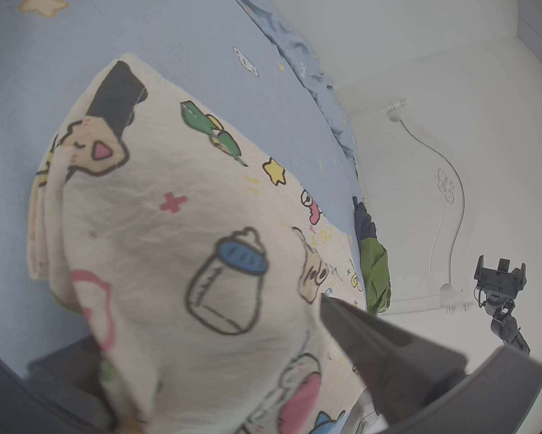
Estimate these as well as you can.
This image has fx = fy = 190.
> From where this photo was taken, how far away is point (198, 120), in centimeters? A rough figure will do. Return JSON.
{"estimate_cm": 9}
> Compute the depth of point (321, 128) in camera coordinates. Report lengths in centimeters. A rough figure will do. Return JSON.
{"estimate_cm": 52}
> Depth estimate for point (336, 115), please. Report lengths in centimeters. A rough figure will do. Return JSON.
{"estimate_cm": 69}
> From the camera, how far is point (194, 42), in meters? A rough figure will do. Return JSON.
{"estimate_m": 0.12}
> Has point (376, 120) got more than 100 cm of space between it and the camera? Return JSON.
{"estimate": true}
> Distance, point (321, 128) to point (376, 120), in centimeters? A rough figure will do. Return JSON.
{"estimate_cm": 108}
